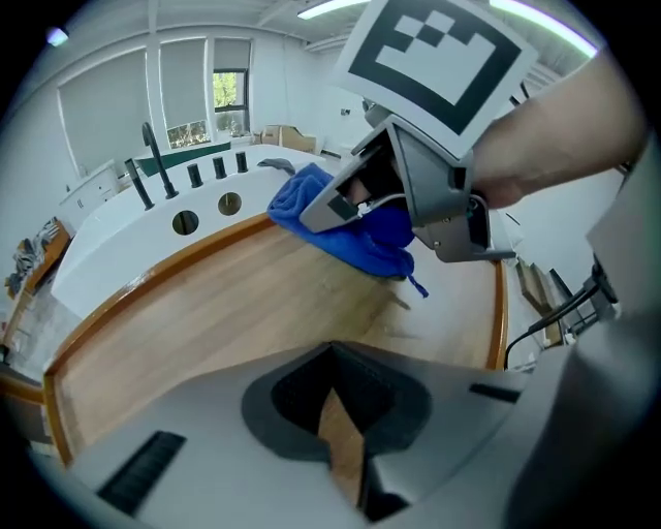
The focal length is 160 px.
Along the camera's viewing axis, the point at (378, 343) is 11.2 cm out.
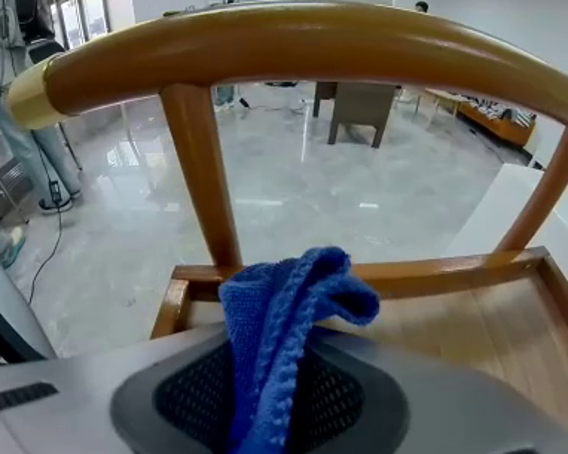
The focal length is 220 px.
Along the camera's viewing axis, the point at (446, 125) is 264.9 cm out.
